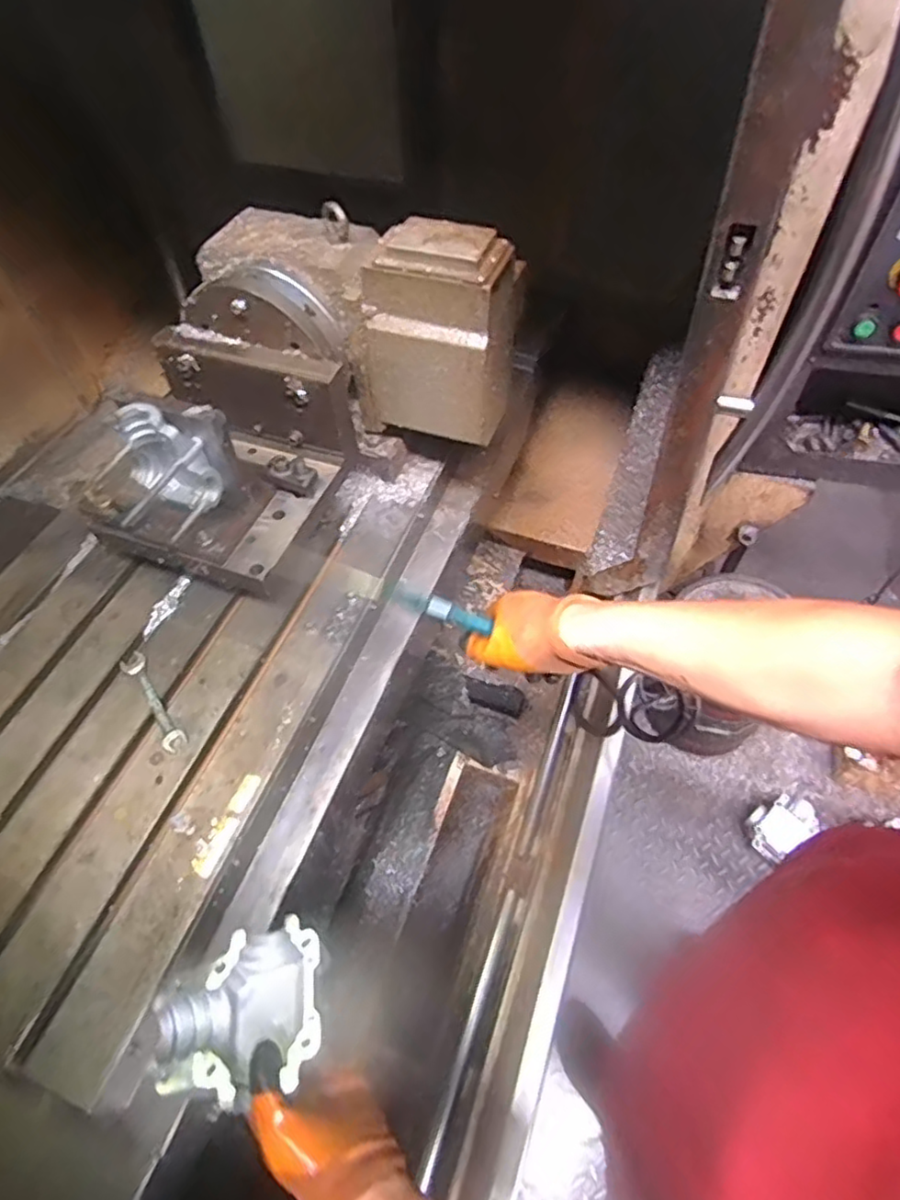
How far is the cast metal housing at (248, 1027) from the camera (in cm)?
57.5
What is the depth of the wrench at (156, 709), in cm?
93.4
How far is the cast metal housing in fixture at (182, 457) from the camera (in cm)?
85.4
